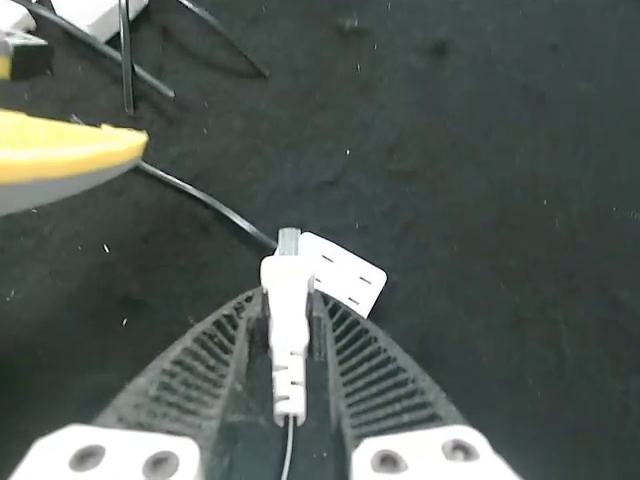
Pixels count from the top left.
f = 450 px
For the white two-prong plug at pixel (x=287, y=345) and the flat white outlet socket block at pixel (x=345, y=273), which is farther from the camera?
flat white outlet socket block
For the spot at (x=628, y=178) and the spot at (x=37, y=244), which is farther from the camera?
spot at (x=628, y=178)
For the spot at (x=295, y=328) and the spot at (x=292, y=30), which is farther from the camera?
spot at (x=292, y=30)
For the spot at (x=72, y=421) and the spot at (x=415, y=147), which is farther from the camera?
spot at (x=415, y=147)
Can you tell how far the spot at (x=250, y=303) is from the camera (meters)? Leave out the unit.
0.122
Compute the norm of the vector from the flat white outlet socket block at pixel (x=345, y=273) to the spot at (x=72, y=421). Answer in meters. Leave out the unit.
0.140
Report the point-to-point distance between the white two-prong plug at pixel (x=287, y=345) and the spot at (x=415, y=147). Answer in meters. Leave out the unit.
0.179
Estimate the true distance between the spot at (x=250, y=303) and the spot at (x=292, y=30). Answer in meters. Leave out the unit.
0.216
